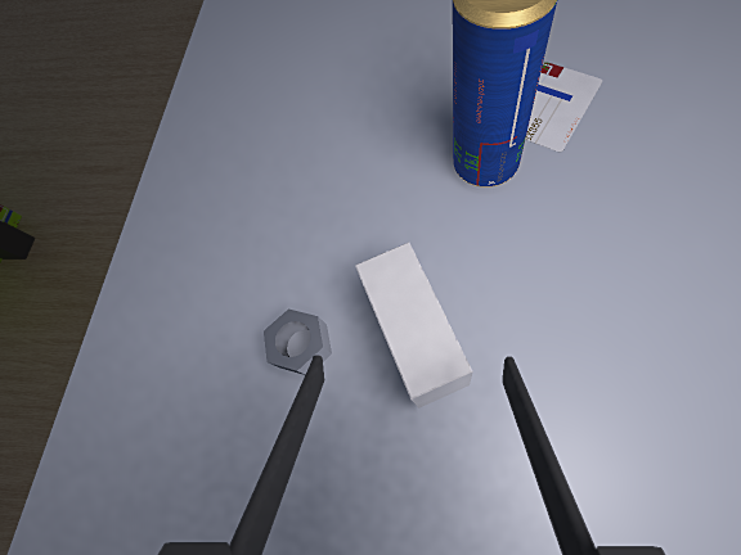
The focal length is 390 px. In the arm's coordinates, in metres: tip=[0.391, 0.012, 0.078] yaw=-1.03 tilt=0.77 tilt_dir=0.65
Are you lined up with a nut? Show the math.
Nut: pixel (283, 335)
Spot straight below the gripper: (420, 382)
Gap right in the image ≈ -0.100 m
Gap up in the image ≈ 0.039 m
Image right, in the arm's axes = (cos(yaw), sin(yaw)) = (cos(-1.03), sin(-1.03)) = (0.515, -0.857)
Image up, in the arm's axes = (-sin(yaw), cos(yaw)) = (0.857, 0.515)
Move = gap right * image right + gap up * image up = -0.100 * (0.515, -0.857) + 0.039 * (0.857, 0.515) = (-0.018, 0.106) m
Target = tip + move = (0.391, 0.012) + (-0.018, 0.106) = (0.373, 0.118) m
Length of the move = sqrt((-0.018)^2 + 0.106^2) = 0.108 m
Lined up (within 0.02 m)? 0.108 >= 0.02, so no
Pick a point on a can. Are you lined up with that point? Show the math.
Can: pixel (495, 80)
Spot straight below the gripper: (420, 382)
Gap right in the image ≈ 0.045 m
Gap up in the image ≈ 0.158 m
Image right, in the arm's axes = (cos(yaw), sin(yaw)) = (cos(-1.03), sin(-1.03)) = (0.515, -0.857)
Image up, in the arm's axes = (-sin(yaw), cos(yaw)) = (0.857, 0.515)
Move = gap right * image right + gap up * image up = 0.045 * (0.515, -0.857) + 0.158 * (0.857, 0.515) = (0.159, 0.043) m
Target = tip + move = (0.391, 0.012) + (0.159, 0.043) = (0.550, 0.055) m
Length of the move = sqrt(0.159^2 + 0.043^2) = 0.165 m
Lined up (within 0.02 m)? 0.165 >= 0.02, so no
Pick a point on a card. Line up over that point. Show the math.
Card: pixel (560, 105)
Spot straight below the gripper: (420, 382)
Gap right in the image ≈ 0.113 m
Gap up in the image ≈ 0.239 m
Image right, in the arm's axes = (cos(yaw), sin(yaw)) = (cos(-1.03), sin(-1.03)) = (0.515, -0.857)
Image up, in the arm's axes = (-sin(yaw), cos(yaw)) = (0.857, 0.515)
Move = gap right * image right + gap up * image up = 0.113 * (0.515, -0.857) + 0.239 * (0.857, 0.515) = (0.263, 0.026) m
Target = tip + move = (0.391, 0.012) + (0.263, 0.026) = (0.654, 0.038) m
Length of the move = sqrt(0.263^2 + 0.026^2) = 0.264 m
Lined up before moving (within 0.02 m)? 0.264 >= 0.02, so no
